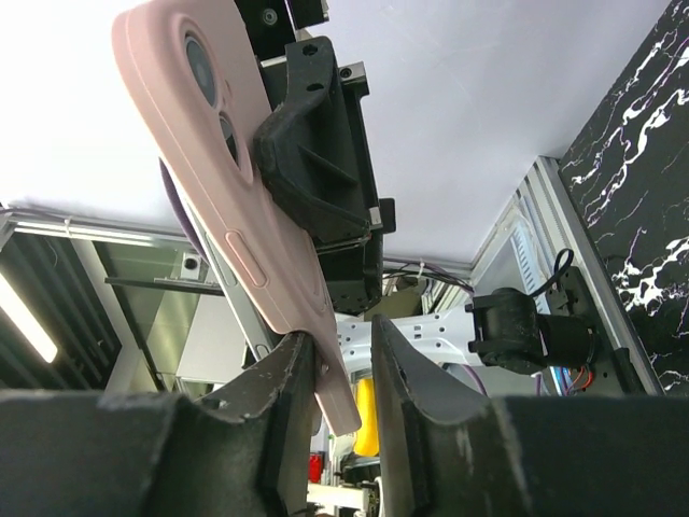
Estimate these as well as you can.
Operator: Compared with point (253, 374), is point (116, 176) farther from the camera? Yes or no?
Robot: Yes
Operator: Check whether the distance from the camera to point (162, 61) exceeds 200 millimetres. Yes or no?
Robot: No
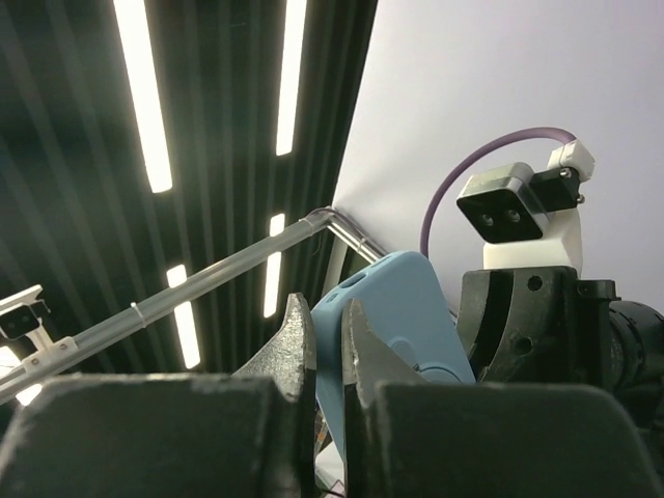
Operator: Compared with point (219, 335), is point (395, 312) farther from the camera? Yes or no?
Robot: No
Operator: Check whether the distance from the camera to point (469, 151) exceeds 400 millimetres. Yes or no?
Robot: Yes
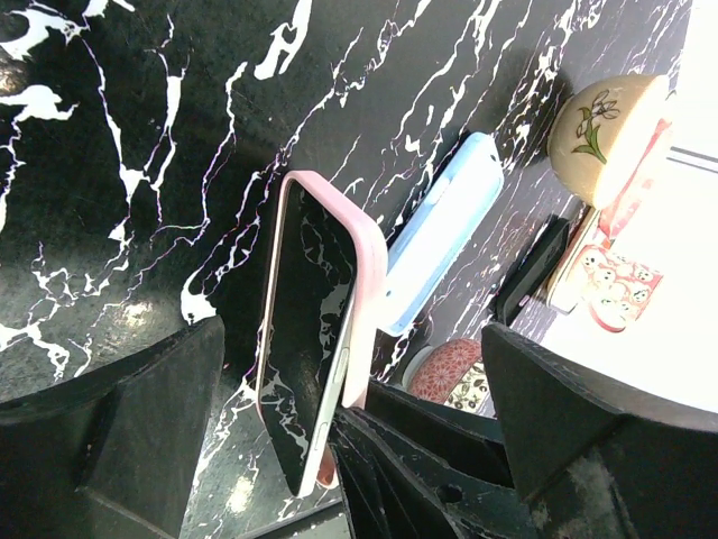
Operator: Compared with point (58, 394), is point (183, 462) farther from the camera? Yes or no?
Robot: Yes
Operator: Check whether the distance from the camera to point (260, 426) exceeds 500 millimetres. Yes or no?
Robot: No
